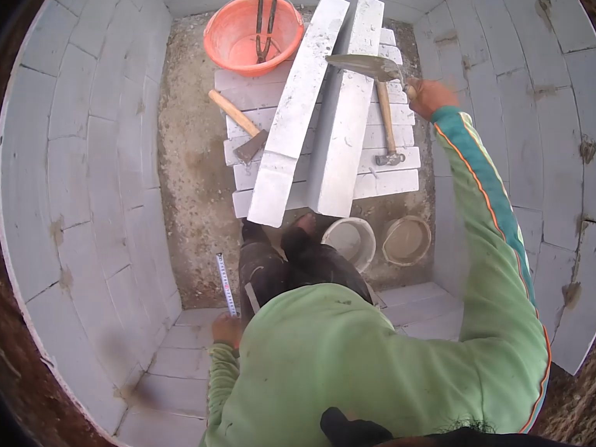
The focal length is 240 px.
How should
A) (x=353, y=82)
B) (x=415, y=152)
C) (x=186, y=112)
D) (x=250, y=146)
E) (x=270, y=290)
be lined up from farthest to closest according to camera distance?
1. (x=186, y=112)
2. (x=415, y=152)
3. (x=250, y=146)
4. (x=270, y=290)
5. (x=353, y=82)

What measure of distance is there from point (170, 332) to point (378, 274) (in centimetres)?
123.5

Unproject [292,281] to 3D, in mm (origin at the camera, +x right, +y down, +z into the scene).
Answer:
(-14, 140, 565)

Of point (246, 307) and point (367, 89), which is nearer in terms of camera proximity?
point (367, 89)

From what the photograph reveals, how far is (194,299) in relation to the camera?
4.185 feet

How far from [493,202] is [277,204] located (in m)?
0.396

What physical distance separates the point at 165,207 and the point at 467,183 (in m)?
1.318

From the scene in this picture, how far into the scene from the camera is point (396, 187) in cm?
71.6

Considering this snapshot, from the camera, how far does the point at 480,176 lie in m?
0.295

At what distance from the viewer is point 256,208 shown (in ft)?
1.574

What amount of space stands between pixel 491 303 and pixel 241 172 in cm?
63.6

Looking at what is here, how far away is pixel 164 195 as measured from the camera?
1.154m

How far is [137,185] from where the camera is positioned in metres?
0.905

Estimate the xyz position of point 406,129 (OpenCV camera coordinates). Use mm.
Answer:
(345, -309, 675)

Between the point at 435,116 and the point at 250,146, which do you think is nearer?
the point at 435,116

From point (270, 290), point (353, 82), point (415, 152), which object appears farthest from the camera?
point (415, 152)

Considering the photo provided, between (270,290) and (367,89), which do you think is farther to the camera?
(270,290)

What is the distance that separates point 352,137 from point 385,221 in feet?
3.118

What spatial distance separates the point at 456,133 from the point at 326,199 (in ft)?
0.953

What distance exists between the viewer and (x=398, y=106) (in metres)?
0.663

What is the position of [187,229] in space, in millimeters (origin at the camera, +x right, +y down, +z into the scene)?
(-611, 34, 1225)

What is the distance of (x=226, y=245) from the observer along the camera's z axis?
1.232 meters

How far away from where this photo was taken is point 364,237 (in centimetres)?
123.2
